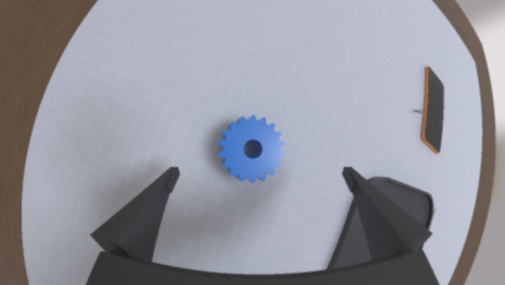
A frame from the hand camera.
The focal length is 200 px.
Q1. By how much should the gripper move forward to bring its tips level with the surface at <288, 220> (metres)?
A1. 0.014 metres.

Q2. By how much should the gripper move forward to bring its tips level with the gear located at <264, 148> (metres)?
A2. 0.027 metres.

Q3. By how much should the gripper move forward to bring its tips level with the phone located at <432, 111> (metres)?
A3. 0.128 metres.

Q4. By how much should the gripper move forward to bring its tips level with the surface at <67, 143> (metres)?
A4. 0.008 metres.

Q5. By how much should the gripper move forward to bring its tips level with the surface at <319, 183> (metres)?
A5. 0.039 metres.

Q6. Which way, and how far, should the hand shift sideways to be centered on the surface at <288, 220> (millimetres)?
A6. Right 24 millimetres.

